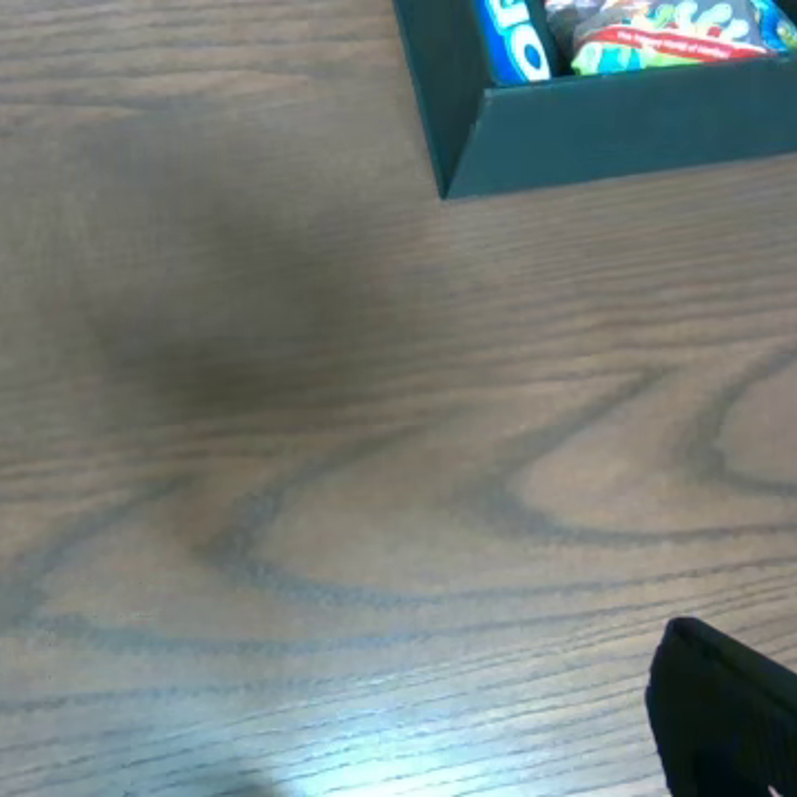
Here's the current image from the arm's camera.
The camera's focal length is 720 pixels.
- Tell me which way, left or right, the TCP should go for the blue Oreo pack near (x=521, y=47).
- That's right.
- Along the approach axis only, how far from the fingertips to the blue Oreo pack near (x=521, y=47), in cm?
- Still 27.1 cm.
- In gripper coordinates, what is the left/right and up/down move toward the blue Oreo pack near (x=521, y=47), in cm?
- It's 8.9 cm right and 7.3 cm up in the gripper's frame.
